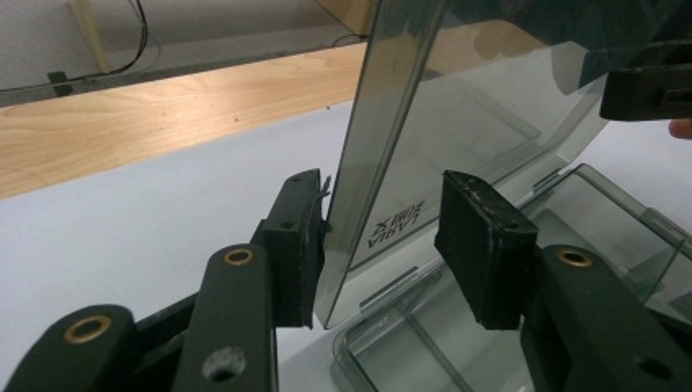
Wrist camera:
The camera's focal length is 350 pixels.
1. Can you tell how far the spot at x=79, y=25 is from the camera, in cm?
It's roughly 129.5 centimeters from the lens.
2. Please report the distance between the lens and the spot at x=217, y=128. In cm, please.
26.3 centimeters or so.
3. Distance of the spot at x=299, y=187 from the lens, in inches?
Looks like 4.1 inches.
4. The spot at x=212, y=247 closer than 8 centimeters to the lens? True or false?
False
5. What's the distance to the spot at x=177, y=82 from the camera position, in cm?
28.5 centimeters.
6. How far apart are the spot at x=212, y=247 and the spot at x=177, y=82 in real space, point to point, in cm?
Estimated: 17.3 centimeters.
